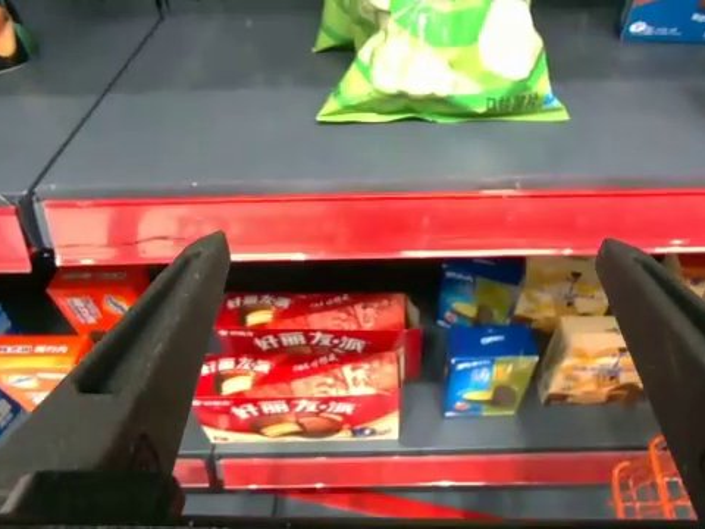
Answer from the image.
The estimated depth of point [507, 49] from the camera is 30 centimeters.
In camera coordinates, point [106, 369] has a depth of 8 centimeters.
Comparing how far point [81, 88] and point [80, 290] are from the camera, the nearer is point [81, 88].
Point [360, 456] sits 57 centimeters from the camera.
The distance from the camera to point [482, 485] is 61 centimeters.
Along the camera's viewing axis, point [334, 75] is 39 centimeters out.
